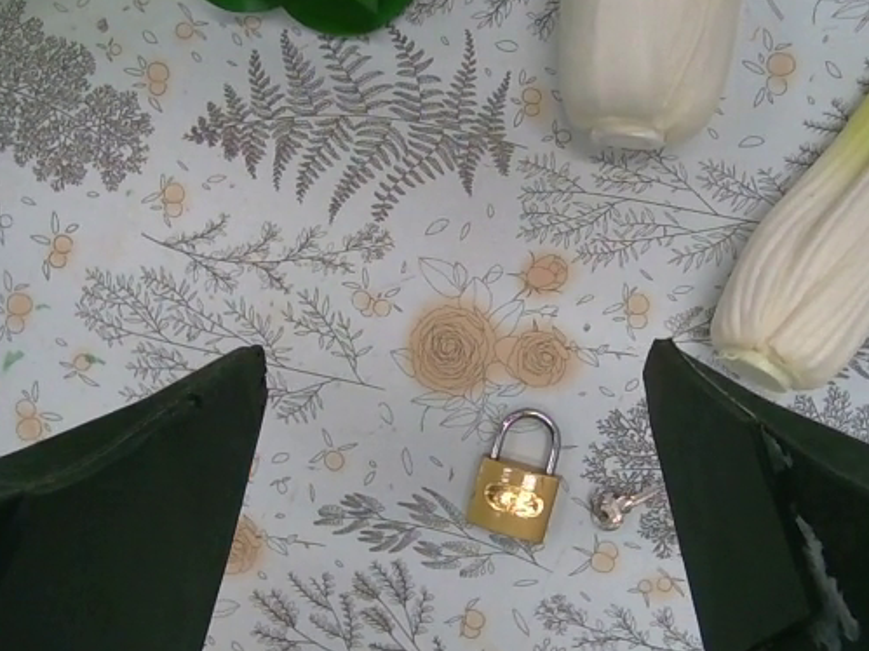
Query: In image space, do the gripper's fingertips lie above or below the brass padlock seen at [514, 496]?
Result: In the photo, the gripper's fingertips are above the brass padlock seen at [514, 496].
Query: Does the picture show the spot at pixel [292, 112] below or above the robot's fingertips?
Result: In the picture, the spot at pixel [292, 112] is above the robot's fingertips.
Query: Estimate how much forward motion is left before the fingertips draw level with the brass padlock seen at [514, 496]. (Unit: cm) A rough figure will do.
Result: Approx. 4 centimeters.
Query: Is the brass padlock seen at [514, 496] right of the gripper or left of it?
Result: The answer is right.
